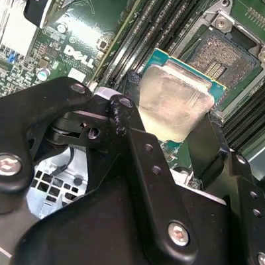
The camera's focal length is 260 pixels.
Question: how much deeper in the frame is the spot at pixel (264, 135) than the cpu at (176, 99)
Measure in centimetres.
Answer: 10.6 cm

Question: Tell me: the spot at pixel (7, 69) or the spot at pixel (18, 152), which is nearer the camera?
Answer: the spot at pixel (18, 152)

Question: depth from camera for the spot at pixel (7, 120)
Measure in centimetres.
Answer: 7.4 cm

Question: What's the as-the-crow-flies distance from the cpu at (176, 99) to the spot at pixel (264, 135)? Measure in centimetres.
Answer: 15.1 cm

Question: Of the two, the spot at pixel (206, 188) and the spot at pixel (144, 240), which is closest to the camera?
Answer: the spot at pixel (144, 240)

